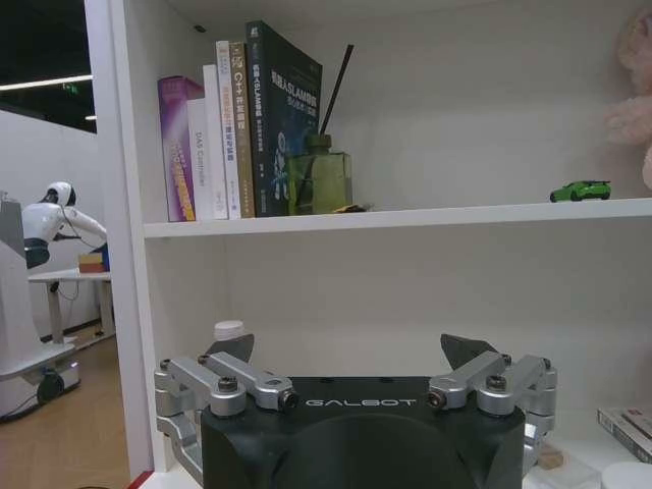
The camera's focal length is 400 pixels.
Give the depth of the spot at [610, 345] relative to the camera. (in centimetres)
I'd estimate 65.0 cm.
Out of the spot at [107, 384] and the spot at [299, 212], which one is the farther away?
The spot at [107, 384] is the more distant one.
What's the depth to the spot at [591, 72] (centimetres)?
Maybe 61.5 cm.
Give me the depth of the spot at [530, 92]. (in centimetres)
About 63.4 cm from the camera.
Along the viewing direction, how far away is the spot at [383, 26] (centimetres)?
Roughly 66.7 cm from the viewpoint.
Need depth of the spot at [544, 103] from the camera. (in centimetres)
63.2 cm or so.
Work out how far the spot at [610, 345] is from the spot at [530, 92]. (in centimetres)
Somewhere around 43.1 cm.
